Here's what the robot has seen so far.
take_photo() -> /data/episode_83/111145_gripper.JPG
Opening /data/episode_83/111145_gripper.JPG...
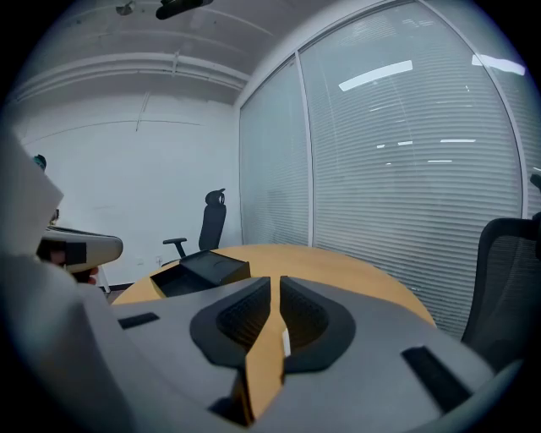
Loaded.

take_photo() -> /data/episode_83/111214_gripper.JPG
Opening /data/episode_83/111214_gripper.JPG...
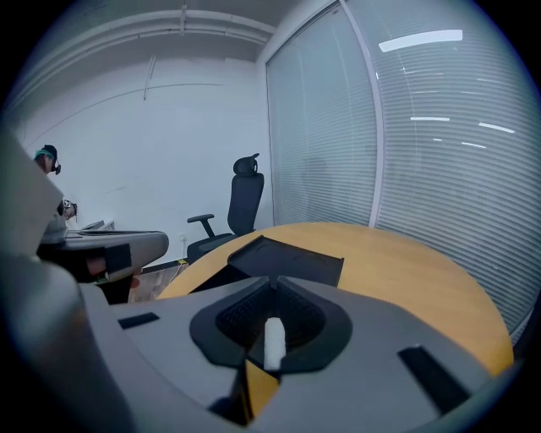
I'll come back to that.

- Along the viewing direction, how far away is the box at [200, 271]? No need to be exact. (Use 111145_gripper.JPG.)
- 365 millimeters
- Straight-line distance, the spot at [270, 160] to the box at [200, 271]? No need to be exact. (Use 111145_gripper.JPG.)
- 1010 millimeters
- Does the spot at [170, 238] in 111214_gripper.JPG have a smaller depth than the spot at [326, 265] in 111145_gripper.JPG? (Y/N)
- N
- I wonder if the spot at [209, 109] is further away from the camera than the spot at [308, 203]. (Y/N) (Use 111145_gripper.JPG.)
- Y
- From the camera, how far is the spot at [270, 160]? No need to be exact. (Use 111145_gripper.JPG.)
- 1084 millimeters
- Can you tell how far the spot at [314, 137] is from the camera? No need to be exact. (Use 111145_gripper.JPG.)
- 713 millimeters
